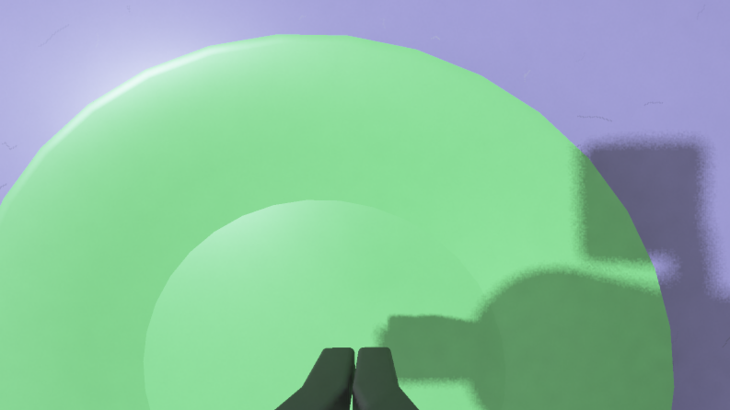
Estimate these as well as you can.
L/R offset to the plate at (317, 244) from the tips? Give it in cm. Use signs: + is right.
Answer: -1.8
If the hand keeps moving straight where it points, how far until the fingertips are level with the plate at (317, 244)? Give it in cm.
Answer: 3.6
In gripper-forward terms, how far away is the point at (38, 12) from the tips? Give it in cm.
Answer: 4.3
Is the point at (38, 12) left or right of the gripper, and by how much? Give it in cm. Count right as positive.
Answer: -11.8
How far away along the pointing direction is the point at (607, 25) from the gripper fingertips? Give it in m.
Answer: 0.039
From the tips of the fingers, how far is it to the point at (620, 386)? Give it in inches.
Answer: 3.8
